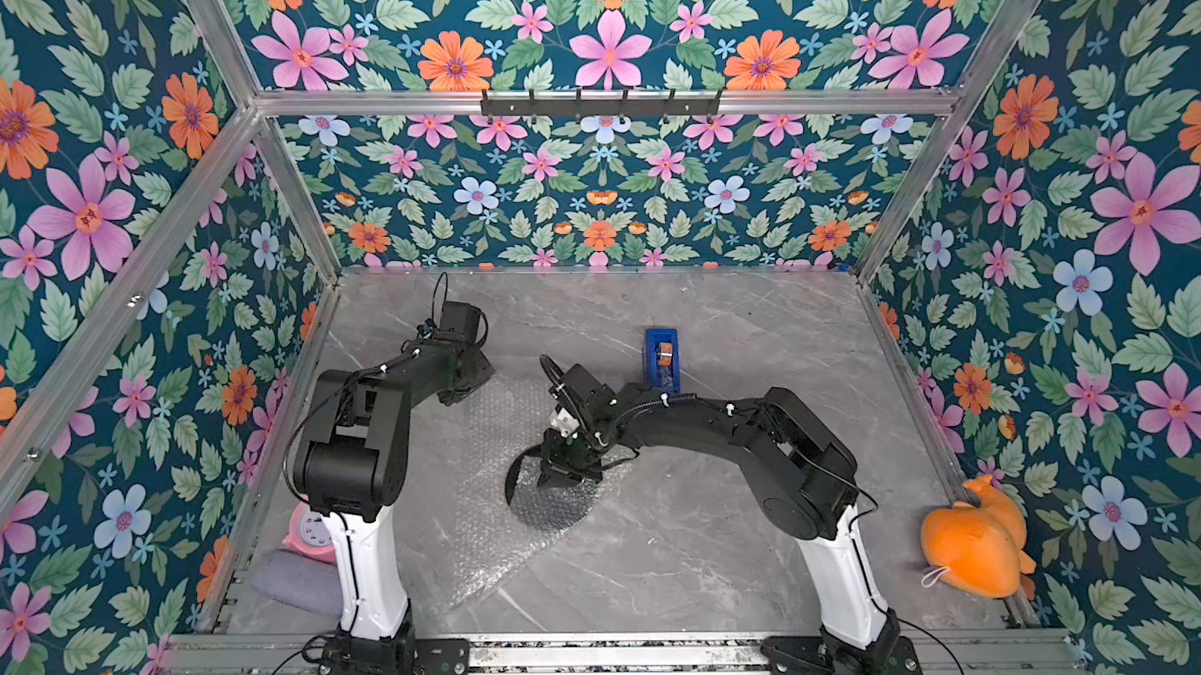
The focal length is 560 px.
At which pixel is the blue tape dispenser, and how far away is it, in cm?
(662, 344), 101.6 cm
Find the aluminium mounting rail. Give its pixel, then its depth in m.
(588, 668), 0.762 m
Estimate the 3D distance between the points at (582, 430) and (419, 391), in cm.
26.6
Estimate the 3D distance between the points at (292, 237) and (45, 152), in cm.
51.9
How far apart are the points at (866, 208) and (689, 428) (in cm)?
79.3
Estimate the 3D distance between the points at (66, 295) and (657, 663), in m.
0.859
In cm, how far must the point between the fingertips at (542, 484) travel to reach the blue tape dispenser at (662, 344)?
32.5
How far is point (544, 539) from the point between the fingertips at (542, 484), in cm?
9.9
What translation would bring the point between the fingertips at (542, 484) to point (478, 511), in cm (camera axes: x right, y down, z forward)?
-10.0, 3.5, -3.1
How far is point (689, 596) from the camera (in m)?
0.815
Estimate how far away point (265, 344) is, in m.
1.031
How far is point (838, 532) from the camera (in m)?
0.567
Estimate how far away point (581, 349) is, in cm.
110.2
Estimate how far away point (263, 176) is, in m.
1.021
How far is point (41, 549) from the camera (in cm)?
60.2
